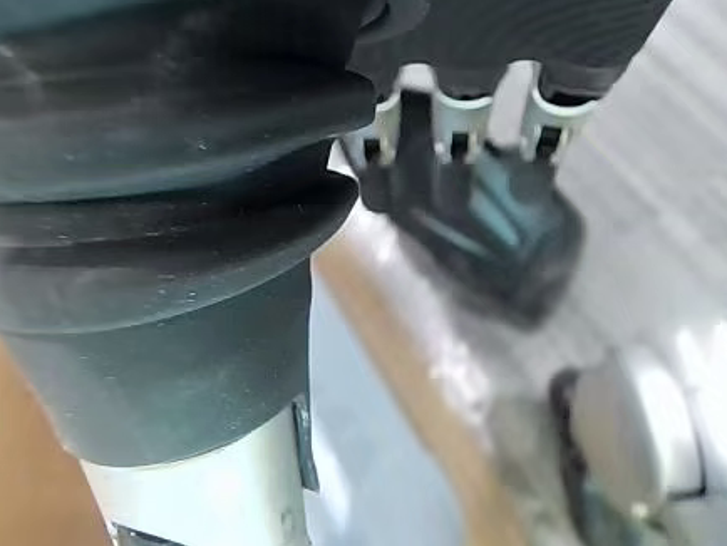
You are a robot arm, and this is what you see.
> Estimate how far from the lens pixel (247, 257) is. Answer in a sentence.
Measured from the camera, pixel (247, 257) is 0.063 metres away.
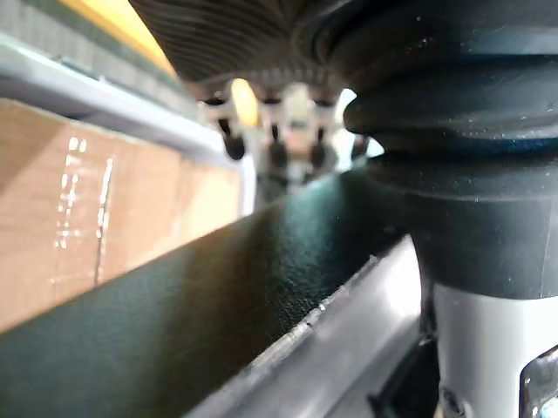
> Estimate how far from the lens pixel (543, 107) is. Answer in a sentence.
Measured from the camera, pixel (543, 107) is 0.045 metres away.
